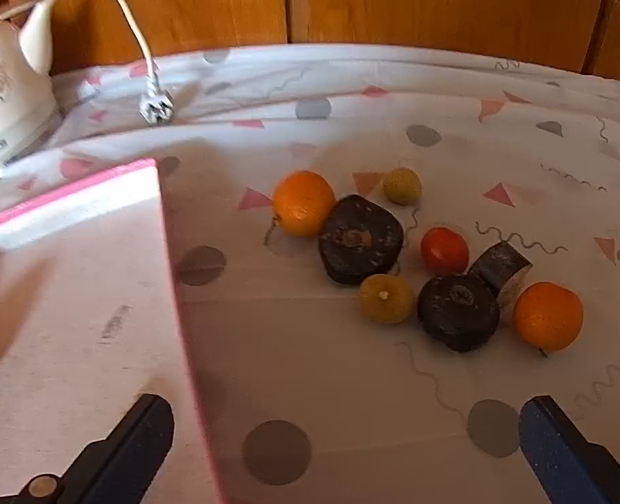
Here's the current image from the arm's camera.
Range to the surface at (x=591, y=376) (centimetres)? Answer: Approx. 18.6 cm
Where along the depth axis is the surface at (x=191, y=200), counting from the camera (centimetres)? Answer: Approx. 29.0 cm
does the surface at (x=69, y=76) sit closer to the lens than the pink-rimmed tray at (x=78, y=289) does
Write 1 for yes and 0 for no. Answer: 0
The red tomato at (x=444, y=250) vs the surface at (x=195, y=161): is the first one nearer the camera? Write 1 for yes and 0 for no. Answer: 1
Depth reading at the surface at (x=69, y=424) (centimetres)? Answer: Approx. 17.4 cm
How far does the surface at (x=462, y=286) lie from the point of view of this shot (centimetres)? Answer: Approx. 20.8 cm
